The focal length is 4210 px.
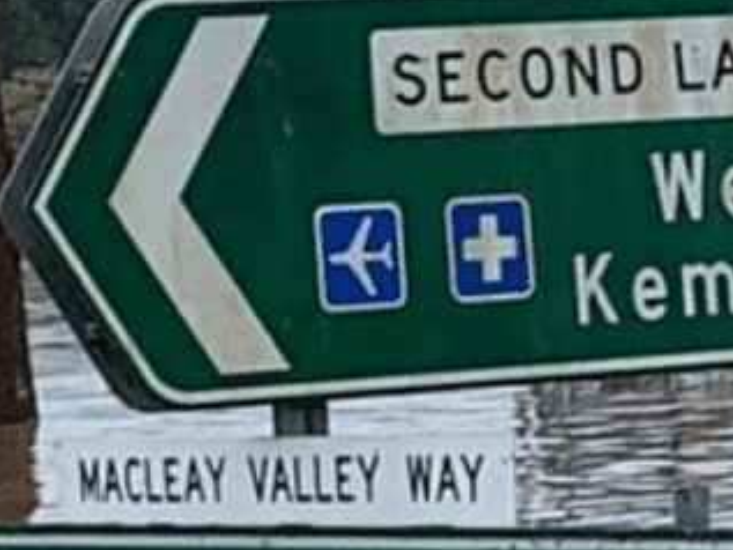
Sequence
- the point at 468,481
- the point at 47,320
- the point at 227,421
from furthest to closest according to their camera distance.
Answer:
the point at 47,320 → the point at 227,421 → the point at 468,481

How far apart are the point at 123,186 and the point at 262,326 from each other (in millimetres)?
570

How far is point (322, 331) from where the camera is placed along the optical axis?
39.4 feet

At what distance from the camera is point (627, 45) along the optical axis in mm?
12234

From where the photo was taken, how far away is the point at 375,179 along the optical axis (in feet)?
39.4

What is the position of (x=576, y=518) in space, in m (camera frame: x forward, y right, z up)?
(14.97, 0.75, -0.87)

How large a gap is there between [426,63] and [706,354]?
118cm

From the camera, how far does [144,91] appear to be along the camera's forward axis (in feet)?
38.8

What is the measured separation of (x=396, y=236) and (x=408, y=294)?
17 cm

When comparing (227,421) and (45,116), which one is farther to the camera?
(227,421)

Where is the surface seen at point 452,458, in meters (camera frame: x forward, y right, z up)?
(11.62, 0.24, -0.51)

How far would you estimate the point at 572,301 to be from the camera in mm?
12143

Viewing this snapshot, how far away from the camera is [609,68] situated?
40.0ft

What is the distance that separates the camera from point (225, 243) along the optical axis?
39.1 ft

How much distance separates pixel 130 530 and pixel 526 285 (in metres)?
1.37

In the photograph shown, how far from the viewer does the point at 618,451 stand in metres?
17.9

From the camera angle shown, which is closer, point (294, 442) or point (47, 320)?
point (294, 442)

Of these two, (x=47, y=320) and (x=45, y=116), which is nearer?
(x=45, y=116)

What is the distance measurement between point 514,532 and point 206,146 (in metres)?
1.43

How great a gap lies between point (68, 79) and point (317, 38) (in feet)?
2.39

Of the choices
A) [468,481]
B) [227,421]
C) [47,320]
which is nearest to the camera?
[468,481]

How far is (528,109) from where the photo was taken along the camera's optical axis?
1210 cm

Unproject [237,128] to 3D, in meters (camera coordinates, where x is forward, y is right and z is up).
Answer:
(11.92, -0.37, 0.42)
